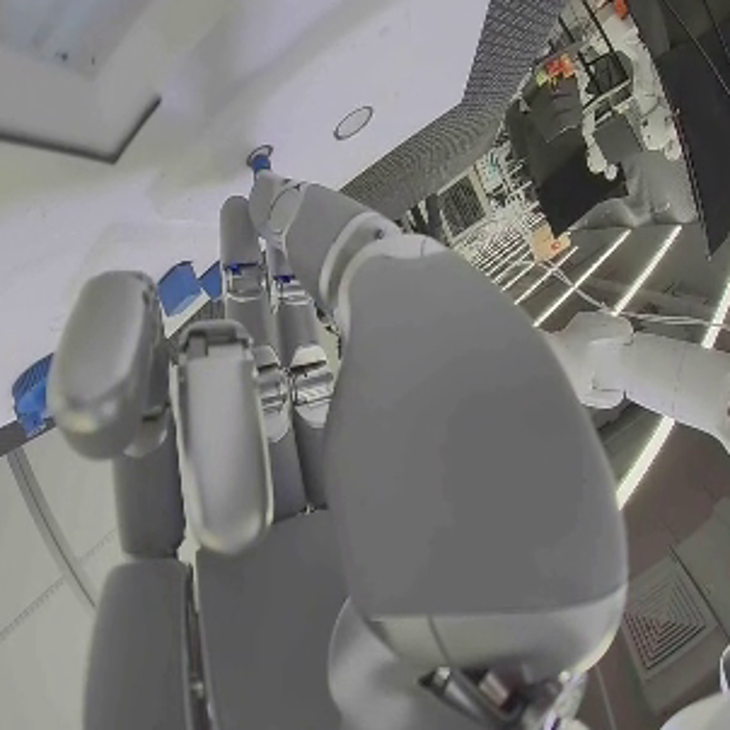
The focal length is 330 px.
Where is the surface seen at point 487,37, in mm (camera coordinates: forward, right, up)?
(136, 70, 145)

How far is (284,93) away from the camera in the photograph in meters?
0.09

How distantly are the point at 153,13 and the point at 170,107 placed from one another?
0.04m

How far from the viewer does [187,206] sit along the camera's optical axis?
11.6 centimetres

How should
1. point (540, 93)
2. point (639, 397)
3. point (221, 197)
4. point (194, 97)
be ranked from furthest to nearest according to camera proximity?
point (540, 93) → point (639, 397) → point (221, 197) → point (194, 97)

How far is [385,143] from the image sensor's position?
0.632 ft

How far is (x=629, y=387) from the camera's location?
37.9 cm

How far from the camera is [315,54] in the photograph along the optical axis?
3.21 inches

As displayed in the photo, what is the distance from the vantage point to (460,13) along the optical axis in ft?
0.32

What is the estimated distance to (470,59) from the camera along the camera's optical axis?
14.3 centimetres

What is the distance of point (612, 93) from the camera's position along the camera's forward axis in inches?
56.37

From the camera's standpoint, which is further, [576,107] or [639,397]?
[576,107]

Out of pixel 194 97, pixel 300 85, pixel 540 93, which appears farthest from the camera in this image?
pixel 540 93

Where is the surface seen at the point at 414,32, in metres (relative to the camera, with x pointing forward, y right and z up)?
(0.097, 0.019, 0.101)

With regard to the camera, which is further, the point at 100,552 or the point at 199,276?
the point at 100,552

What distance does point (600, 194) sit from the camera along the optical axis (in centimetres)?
218.2

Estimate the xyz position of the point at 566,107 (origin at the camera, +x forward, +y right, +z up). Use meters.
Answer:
(1.252, 1.046, 1.020)

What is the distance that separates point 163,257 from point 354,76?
4.43 inches

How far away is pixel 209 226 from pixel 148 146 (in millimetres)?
73

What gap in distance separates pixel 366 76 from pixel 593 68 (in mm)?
2445

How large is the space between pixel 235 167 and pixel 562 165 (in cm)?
298.1

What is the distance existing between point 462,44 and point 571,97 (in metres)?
1.77

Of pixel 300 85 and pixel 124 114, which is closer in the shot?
pixel 124 114
